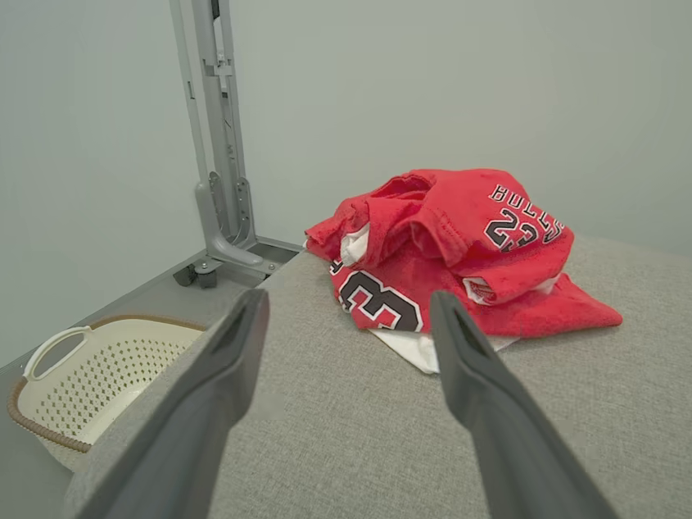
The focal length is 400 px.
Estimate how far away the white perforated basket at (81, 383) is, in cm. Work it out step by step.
Physical size ≈ 23.9 cm
Edges: (36, 435), (141, 316)
Size in the image = √((141 - 36)² + (435 - 316)²) = 159 px
Depth = focal length · physical size / size in the image = 400 · 23.9 / 159 = 60.1 cm
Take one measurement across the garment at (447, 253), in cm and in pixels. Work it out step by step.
Physical size ≈ 20.5 cm
Edges: (313, 253), (568, 253)
Size in the image = 568 - 313 = 255 px
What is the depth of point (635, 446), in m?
0.223
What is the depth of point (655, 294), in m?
0.340
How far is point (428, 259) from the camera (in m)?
0.290
